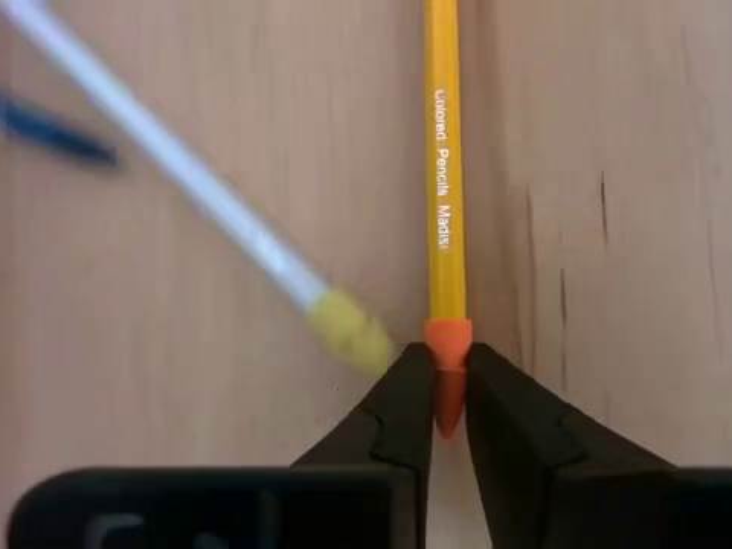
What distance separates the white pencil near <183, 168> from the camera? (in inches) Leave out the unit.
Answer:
4.8
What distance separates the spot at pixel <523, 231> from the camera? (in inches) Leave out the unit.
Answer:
4.3
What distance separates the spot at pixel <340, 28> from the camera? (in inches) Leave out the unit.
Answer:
4.8
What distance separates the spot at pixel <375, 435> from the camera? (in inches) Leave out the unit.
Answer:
2.5
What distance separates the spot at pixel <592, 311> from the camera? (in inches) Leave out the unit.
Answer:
4.1
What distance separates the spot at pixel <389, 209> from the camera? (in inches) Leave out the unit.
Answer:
4.5
